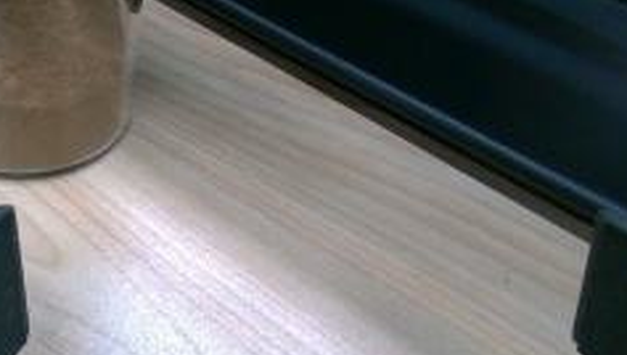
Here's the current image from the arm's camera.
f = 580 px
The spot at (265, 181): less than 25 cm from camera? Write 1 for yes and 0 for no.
1
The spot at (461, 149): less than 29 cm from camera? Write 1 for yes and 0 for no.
1
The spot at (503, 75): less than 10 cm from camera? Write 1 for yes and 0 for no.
0
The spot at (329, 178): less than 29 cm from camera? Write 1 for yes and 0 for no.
1
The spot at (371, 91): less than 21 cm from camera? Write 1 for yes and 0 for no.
1
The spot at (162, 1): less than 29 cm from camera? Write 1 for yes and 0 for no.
1
